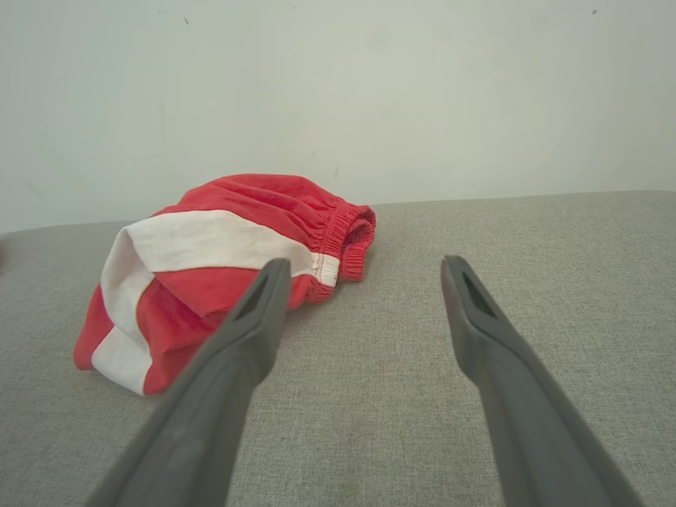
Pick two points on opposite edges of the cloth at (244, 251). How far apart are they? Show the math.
Physical size: about 21.3 cm
Opposite edges: (75, 346), (341, 198)
Size in the image = sqrt((341 - 75)^2 + (346 - 198)^2) = 304 px
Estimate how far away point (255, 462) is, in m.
0.196
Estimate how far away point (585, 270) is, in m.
0.304
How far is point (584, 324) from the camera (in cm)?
25.3
